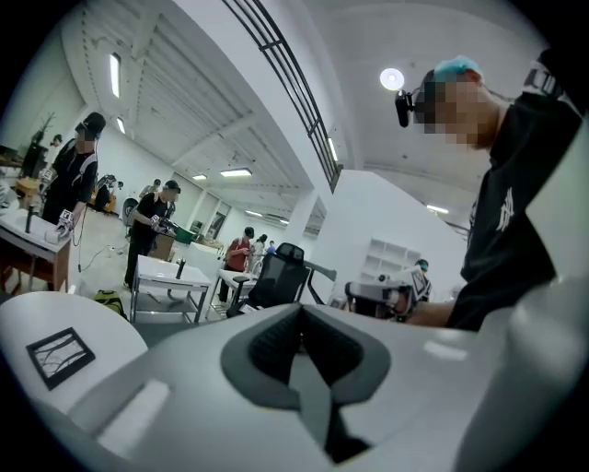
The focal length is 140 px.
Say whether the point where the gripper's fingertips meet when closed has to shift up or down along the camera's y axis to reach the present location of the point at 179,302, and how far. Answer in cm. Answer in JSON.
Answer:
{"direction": "down", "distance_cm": 69.9}

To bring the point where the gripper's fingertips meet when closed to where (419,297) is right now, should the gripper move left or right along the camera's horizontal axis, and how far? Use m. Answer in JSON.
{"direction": "right", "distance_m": 0.222}

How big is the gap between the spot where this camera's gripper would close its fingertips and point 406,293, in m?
0.224

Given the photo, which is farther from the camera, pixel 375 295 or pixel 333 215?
pixel 333 215

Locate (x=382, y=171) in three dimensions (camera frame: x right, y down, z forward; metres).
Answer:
(3.831, -2.876, 5.493)

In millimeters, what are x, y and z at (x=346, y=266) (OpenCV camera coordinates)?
(954, 652, 2659)

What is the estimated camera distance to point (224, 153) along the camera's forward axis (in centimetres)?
281.9

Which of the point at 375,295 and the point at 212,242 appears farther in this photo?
the point at 212,242

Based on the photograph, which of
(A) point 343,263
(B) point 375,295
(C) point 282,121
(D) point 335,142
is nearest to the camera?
(B) point 375,295

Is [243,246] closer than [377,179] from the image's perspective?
Yes

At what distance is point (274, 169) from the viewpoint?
287.1cm

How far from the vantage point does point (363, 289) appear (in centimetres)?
20.0

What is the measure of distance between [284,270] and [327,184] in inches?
87.76

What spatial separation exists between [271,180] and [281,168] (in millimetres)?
796

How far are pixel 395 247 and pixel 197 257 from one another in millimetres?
4676

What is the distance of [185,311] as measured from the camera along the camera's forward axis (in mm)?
1092

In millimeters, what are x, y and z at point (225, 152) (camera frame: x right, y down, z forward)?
(-1745, -1935, 2764)

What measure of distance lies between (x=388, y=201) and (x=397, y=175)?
147.85 inches

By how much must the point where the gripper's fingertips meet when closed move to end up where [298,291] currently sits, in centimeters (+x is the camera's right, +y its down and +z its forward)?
(-1.2, 61.9, 144.1)

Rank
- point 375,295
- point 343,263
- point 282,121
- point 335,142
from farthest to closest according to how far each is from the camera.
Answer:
1. point 335,142
2. point 343,263
3. point 282,121
4. point 375,295

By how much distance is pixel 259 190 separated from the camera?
3.929m

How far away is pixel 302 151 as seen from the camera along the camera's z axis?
1.929 meters

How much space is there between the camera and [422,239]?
2325 mm

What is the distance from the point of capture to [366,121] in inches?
142.79

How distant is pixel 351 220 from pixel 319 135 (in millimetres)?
1976

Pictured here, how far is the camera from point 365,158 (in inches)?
213.20

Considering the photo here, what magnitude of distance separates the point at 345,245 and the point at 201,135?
399.0 cm
